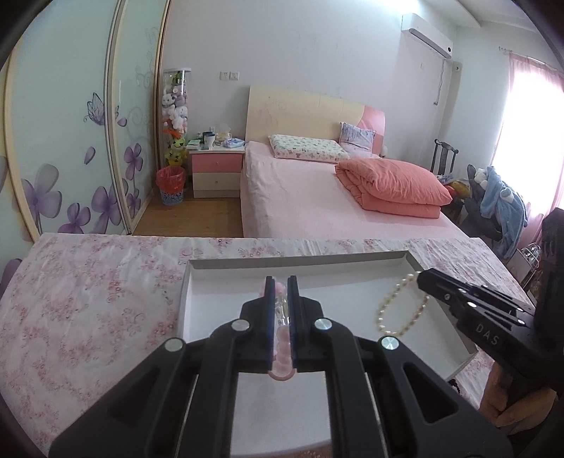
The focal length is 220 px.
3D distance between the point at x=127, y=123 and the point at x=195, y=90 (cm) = 77.7
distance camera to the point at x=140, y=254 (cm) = 26.9
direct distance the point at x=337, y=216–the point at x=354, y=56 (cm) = 186.3
